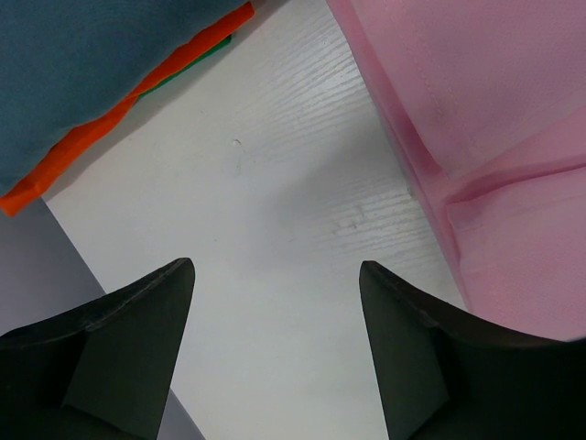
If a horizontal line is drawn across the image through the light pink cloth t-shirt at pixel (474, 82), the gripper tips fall below it.
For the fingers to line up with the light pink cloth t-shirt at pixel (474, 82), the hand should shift 3.4 inches right.
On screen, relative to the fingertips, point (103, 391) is lower.
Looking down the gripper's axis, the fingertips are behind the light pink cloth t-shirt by 2.6 inches.
